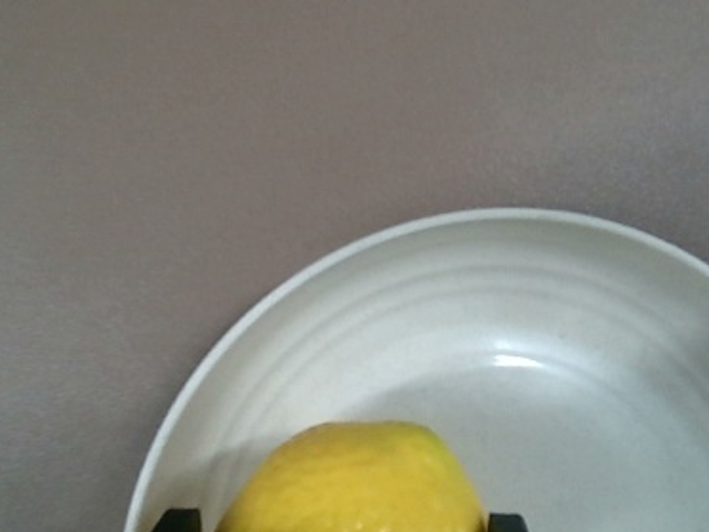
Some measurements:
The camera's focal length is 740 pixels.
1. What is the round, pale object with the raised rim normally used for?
It is normally used for holding or serving food.
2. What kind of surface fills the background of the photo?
A plain, greyish-brown flat surface
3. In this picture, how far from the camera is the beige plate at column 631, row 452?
20.3 cm
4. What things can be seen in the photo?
A yellow lemon, a pale round plate, a plain greyish-brown surface and the dark tips of a gripper are in view.
